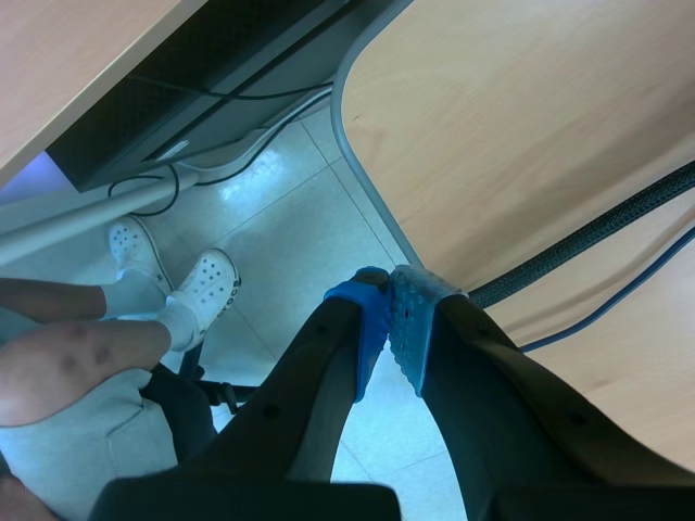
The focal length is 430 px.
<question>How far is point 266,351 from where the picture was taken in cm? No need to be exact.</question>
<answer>117</answer>
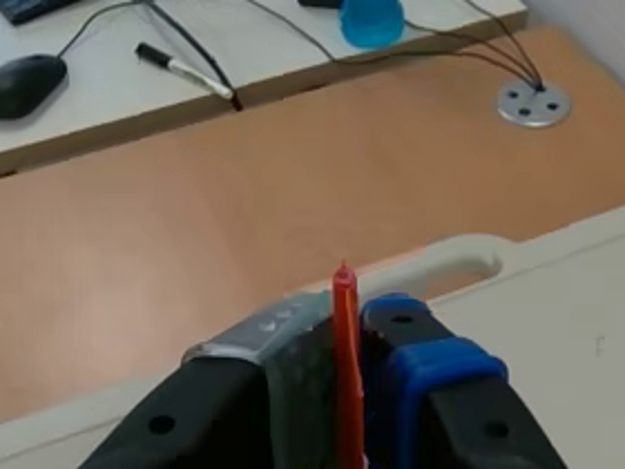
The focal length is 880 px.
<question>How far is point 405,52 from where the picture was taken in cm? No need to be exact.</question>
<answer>94</answer>
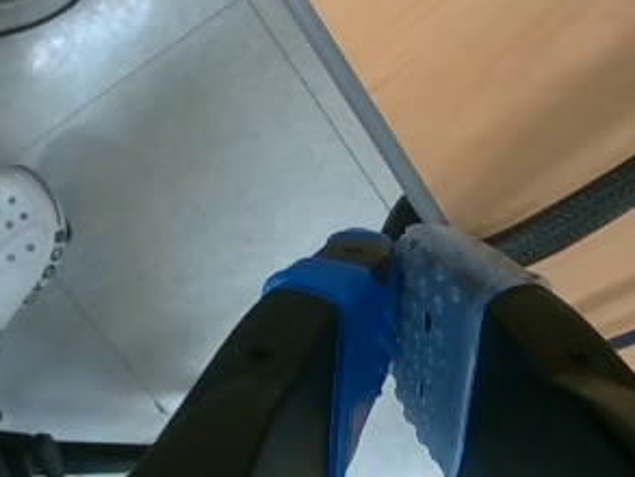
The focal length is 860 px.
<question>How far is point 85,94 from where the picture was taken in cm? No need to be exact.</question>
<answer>102</answer>
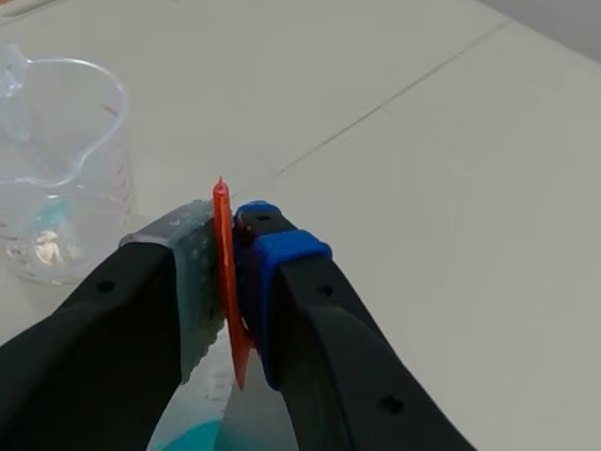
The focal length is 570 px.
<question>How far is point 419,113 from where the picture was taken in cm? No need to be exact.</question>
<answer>40</answer>
